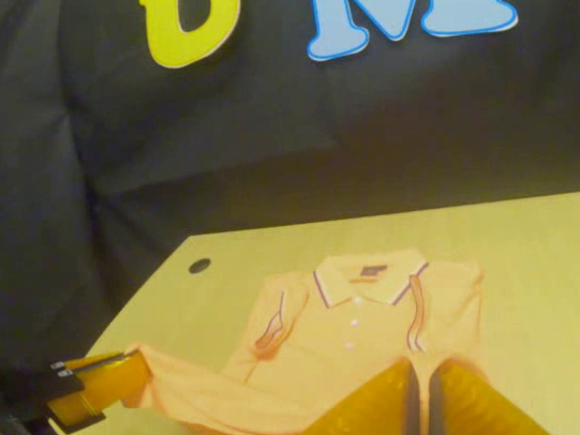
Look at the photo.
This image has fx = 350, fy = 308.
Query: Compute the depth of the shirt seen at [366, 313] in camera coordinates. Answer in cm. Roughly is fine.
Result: 41
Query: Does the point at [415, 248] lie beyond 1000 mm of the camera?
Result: no
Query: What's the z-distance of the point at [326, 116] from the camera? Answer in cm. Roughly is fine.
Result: 58
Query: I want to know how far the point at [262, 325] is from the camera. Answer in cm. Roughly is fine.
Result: 45
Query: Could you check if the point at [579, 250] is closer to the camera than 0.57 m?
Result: yes
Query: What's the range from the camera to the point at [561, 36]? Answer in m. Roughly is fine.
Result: 0.34
